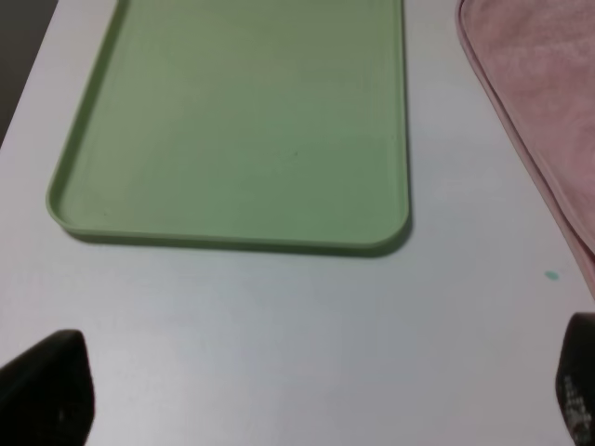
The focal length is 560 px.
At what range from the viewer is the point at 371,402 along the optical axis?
0.348 metres

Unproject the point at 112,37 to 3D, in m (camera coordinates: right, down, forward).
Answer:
(-0.169, -0.166, 0.521)

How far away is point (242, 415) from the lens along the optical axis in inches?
13.63

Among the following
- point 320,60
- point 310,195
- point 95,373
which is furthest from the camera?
point 320,60

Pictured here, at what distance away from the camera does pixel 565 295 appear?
38.0 cm

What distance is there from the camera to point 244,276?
395 millimetres

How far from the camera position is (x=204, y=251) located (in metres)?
0.406

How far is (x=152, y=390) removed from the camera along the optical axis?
0.355 m

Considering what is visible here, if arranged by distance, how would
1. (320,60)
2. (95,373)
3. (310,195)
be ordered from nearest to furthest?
(95,373) → (310,195) → (320,60)

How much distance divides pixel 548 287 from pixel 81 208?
0.337 meters

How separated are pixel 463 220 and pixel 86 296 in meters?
0.271

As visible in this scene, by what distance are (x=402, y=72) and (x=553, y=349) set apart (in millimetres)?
253

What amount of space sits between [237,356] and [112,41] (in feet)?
1.056

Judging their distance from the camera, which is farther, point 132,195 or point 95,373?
point 132,195

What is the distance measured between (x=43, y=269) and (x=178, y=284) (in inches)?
3.81

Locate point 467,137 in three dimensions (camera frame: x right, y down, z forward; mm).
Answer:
(136, -65, 453)

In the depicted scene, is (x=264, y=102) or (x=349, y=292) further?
(x=264, y=102)

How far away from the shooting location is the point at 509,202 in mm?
420

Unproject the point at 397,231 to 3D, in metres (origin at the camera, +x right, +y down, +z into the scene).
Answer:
(0.072, 0.009, 0.403)

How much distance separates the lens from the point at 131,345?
0.371 metres

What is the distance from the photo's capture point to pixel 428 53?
504mm

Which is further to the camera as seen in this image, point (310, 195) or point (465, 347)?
point (310, 195)

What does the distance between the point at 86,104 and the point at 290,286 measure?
0.238 meters
